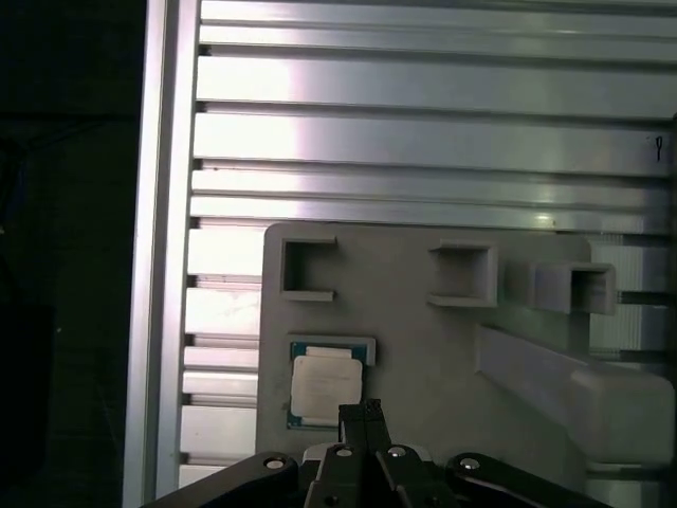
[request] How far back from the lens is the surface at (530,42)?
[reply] It's roughly 0.288 m from the lens.
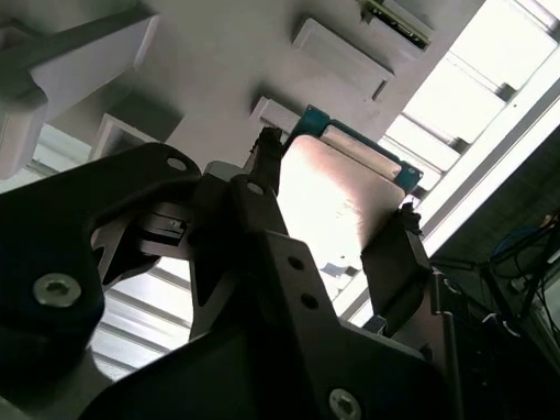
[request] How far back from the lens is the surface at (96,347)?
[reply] It's roughly 0.386 m from the lens.
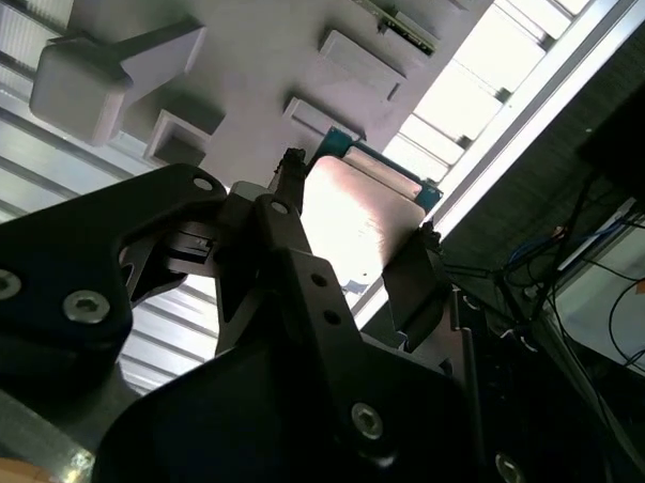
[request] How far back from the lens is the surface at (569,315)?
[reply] It's roughly 1.320 m from the lens.
